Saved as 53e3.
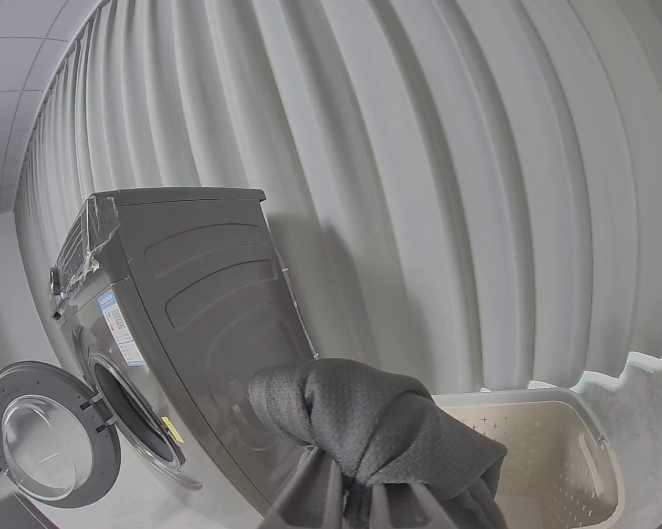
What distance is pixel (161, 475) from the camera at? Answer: 496 millimeters
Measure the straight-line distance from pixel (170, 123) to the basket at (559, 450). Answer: 1537 millimeters
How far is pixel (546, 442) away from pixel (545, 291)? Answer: 433 millimeters
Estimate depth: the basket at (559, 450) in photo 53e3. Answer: 261 millimeters
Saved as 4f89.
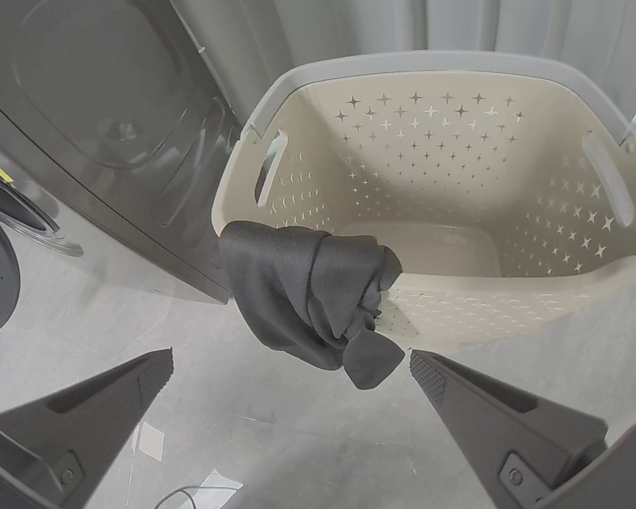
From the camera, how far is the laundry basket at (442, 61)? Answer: 243 millimeters
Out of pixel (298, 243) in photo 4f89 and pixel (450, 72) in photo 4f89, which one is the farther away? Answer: pixel (450, 72) in photo 4f89
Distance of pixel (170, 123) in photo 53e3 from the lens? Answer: 866 millimeters
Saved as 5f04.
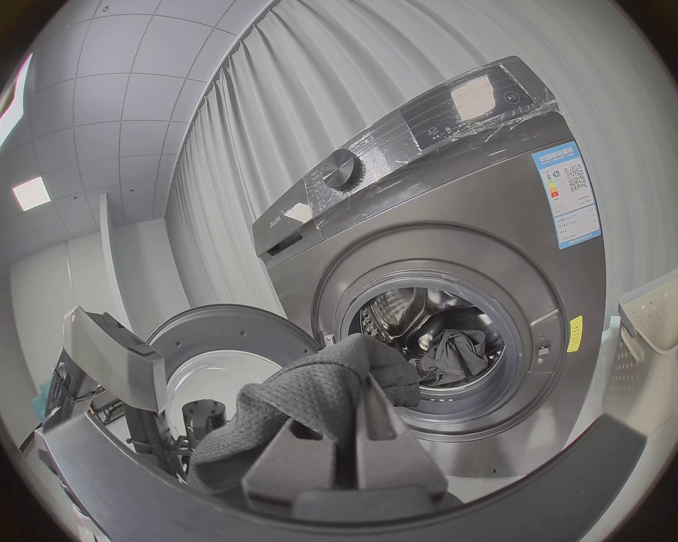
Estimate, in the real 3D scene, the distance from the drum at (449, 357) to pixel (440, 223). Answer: 360 millimeters
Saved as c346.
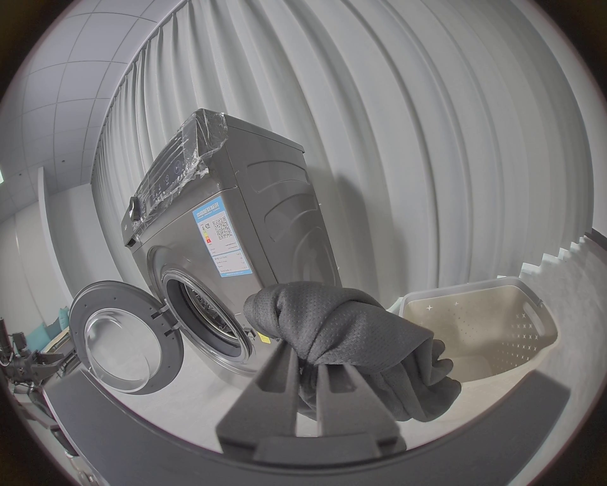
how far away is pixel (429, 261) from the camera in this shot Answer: 649 millimeters
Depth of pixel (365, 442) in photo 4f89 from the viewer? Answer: 392 millimeters
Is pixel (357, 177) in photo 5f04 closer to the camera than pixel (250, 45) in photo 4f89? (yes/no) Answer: yes
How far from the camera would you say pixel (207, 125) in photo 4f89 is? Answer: 434 millimeters
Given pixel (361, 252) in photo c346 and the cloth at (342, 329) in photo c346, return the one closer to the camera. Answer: the cloth at (342, 329) in photo c346
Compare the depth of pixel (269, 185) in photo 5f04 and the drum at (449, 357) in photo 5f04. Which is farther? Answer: pixel (269, 185) in photo 5f04
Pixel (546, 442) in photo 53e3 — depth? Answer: 286 millimeters
